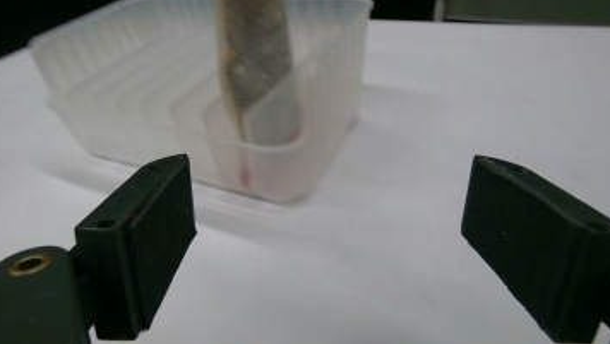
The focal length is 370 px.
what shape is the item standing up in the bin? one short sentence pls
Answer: It's a long, narrow, flat-looking strip standing upright.
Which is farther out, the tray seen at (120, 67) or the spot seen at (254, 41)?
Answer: the tray
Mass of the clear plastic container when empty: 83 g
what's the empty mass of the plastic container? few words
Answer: 83 g
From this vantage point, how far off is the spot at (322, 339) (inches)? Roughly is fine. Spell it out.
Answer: seven inches
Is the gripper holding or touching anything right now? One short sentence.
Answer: No, the jaws are open with nothing between them.
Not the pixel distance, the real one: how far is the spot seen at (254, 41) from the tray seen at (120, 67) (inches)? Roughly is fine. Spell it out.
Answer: six inches
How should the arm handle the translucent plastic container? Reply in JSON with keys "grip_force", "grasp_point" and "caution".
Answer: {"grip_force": "low", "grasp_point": "upper rim or side wall", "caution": "thin plastic may flex, keep it level so the contents don't tip out"}
